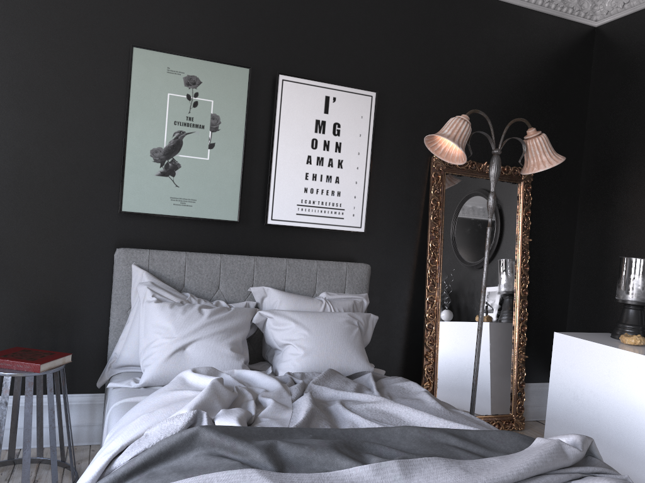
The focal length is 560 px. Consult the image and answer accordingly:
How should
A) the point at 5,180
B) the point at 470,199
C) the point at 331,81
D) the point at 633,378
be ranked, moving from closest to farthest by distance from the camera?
the point at 5,180 < the point at 633,378 < the point at 331,81 < the point at 470,199

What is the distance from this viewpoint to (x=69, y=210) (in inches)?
139

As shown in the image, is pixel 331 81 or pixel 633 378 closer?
pixel 633 378

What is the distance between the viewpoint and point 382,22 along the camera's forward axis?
13.8 feet

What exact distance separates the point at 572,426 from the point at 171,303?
9.84 ft

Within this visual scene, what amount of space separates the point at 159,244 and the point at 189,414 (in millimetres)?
1843

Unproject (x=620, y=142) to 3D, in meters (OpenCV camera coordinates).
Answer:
(2.48, -0.92, 4.65)

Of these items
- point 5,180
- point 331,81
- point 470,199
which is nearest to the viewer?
point 5,180

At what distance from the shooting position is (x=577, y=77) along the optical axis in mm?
4921

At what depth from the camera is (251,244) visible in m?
3.96

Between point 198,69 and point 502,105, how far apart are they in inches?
98.8

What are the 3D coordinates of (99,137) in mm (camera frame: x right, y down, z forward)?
(-1423, -738, 3569)

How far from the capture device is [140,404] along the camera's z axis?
96.6 inches

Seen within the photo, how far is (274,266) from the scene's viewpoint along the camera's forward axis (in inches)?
152

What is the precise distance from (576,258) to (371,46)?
8.57 feet

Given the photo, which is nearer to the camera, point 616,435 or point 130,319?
point 130,319

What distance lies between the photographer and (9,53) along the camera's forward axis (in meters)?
3.36

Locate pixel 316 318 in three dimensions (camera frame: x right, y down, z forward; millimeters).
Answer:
(-37, 413, 3498)

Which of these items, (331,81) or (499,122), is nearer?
(331,81)

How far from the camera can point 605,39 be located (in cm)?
486

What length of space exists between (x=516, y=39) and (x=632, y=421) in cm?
308

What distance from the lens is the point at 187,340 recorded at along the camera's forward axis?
3.10 m

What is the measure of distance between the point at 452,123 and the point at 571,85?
1.92 metres
